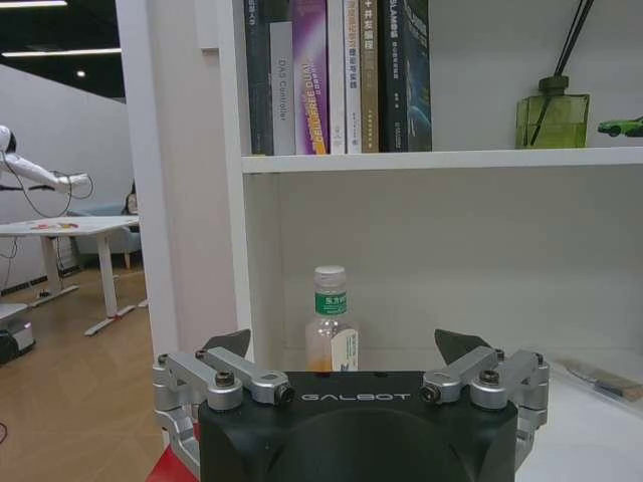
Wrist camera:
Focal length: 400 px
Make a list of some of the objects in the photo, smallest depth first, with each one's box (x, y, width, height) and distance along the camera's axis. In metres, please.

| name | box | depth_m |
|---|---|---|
| brown book | [360, 0, 19, 153] | 0.456 |
| white book | [344, 0, 18, 154] | 0.467 |
| black book | [244, 0, 29, 156] | 0.474 |
| black book | [380, 0, 28, 152] | 0.478 |
| purple book | [290, 0, 40, 155] | 0.480 |
| white table | [516, 375, 127, 107] | 0.481 |
| clear plastic bottle | [306, 266, 53, 106] | 0.494 |
| white book | [328, 0, 19, 155] | 0.495 |
| white book | [270, 21, 25, 135] | 0.496 |
| brown book | [558, 358, 85, 44] | 0.559 |
| black book | [402, 0, 30, 152] | 0.563 |
| green glass diffuser bottle | [515, 75, 75, 74] | 0.608 |
| white table | [0, 216, 139, 119] | 2.991 |
| gray sofa | [68, 204, 74, 65] | 4.610 |

